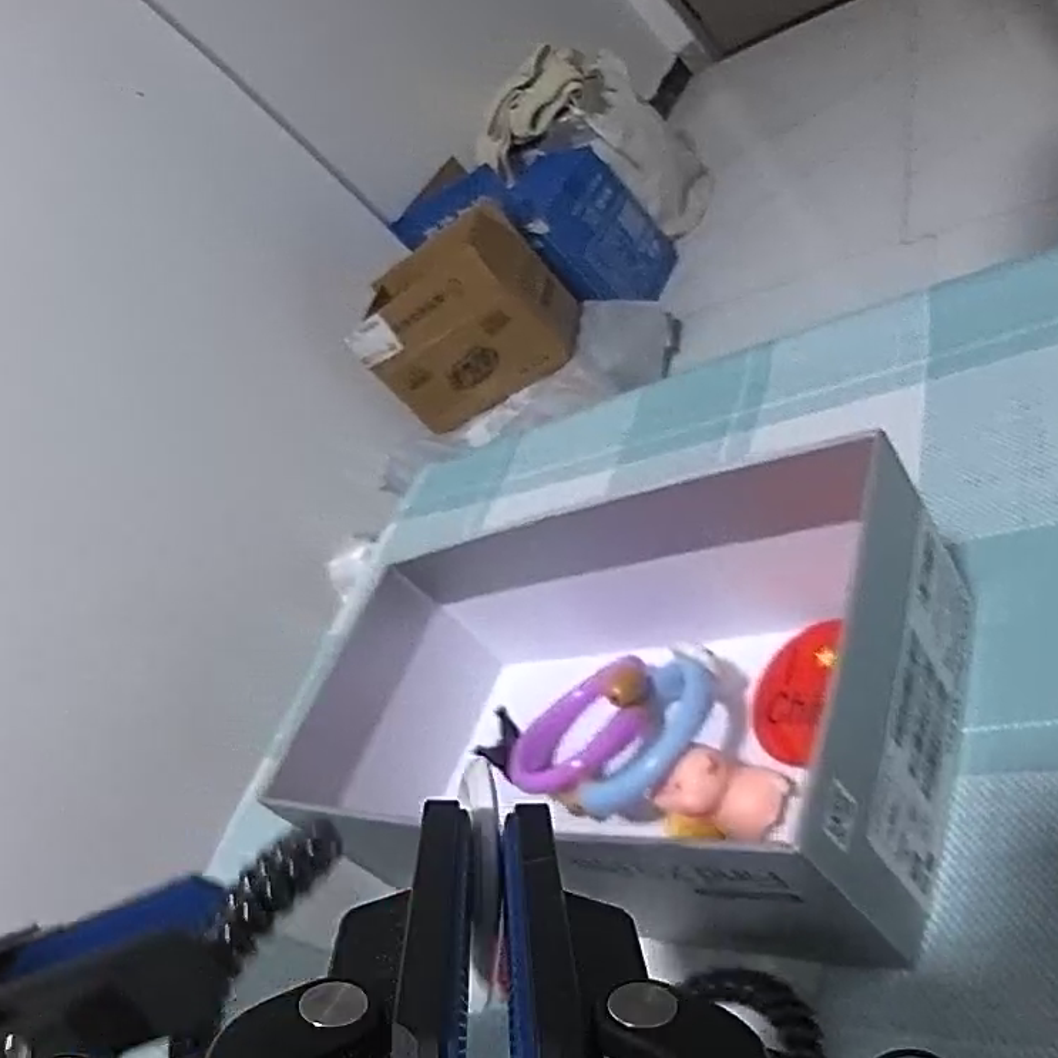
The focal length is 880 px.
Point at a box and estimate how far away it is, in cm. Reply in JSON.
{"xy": [467, 321], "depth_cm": 117.8}
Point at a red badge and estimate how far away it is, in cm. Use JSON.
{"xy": [792, 688], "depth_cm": 22.1}
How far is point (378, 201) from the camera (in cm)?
140.7
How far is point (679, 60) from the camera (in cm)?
219.2
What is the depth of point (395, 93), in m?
1.45
